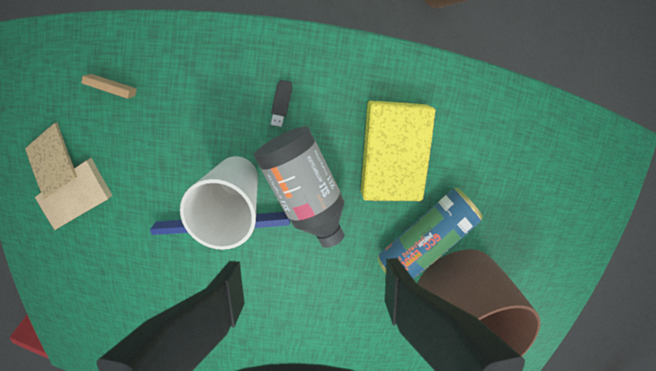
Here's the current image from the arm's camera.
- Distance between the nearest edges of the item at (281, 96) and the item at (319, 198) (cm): 1
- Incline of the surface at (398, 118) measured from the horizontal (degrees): 0
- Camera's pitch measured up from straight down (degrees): 22
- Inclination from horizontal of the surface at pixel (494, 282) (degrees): 89
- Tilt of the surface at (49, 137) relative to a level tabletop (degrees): 11
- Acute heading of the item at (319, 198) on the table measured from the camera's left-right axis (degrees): 66
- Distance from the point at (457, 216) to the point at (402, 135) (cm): 11
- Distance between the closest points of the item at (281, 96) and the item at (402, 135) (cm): 8
